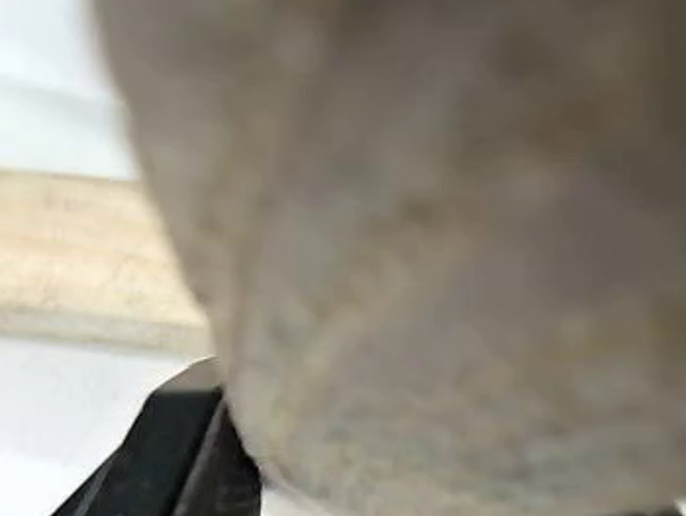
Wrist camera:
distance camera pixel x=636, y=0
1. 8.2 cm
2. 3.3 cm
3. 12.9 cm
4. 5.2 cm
2
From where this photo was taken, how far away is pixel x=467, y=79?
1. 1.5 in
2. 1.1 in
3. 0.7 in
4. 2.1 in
1
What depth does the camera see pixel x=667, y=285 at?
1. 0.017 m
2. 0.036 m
2
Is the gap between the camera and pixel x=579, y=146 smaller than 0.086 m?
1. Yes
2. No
1
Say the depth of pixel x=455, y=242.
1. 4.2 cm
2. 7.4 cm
1
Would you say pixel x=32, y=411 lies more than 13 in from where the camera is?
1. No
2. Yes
1
